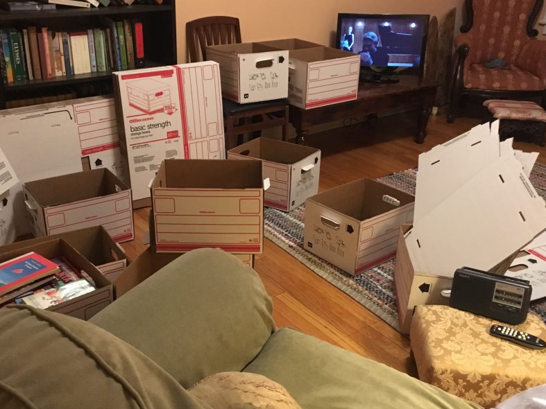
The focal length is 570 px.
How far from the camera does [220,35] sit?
147 inches

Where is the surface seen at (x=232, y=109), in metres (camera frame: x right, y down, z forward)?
(-0.24, -0.55, 3.34)

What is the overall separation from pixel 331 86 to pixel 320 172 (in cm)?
56

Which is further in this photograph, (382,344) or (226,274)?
(382,344)

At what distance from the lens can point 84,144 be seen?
2.97 metres

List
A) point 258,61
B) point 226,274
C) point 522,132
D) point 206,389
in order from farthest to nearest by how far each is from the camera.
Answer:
1. point 522,132
2. point 258,61
3. point 226,274
4. point 206,389

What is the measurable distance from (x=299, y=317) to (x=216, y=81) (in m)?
1.53

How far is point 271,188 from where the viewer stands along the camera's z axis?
319 centimetres

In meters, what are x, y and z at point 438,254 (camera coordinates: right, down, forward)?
(0.63, 0.19, 2.24)

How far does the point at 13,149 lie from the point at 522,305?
2.32m

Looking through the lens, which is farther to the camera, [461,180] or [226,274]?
[461,180]

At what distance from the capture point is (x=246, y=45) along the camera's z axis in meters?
3.77

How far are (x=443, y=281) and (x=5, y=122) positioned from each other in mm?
2098

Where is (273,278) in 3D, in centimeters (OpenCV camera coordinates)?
(0, 34, 264)

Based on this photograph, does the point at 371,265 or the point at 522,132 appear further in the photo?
the point at 522,132

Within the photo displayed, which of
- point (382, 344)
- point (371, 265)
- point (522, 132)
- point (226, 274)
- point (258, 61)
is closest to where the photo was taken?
point (226, 274)

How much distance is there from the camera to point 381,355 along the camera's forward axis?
2.19 m

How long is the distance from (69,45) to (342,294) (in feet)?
6.42

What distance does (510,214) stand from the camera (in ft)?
7.26

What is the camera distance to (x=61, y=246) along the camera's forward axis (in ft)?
6.71

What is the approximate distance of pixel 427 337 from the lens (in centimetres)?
188

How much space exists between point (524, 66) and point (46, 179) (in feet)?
12.7

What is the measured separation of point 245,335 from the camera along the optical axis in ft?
4.74
